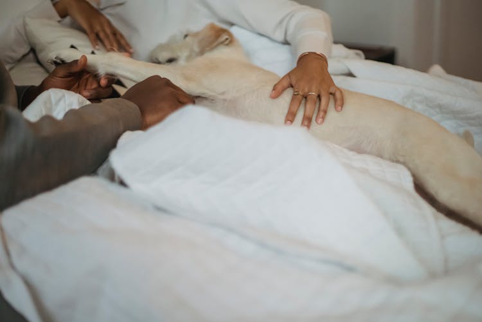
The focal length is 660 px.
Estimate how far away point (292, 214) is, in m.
0.918
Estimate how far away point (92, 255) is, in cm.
87.7
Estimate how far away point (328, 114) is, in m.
1.372
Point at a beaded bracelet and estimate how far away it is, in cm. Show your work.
Pixel: (313, 52)
Opposite edges: (298, 56), (326, 56)
Size in the image = 326 - 298 = 28 px
Actual size ~ 6.3 cm
Depth = focal length * actual size / size in the image = 660 * 6.3 / 28 = 148.5 cm
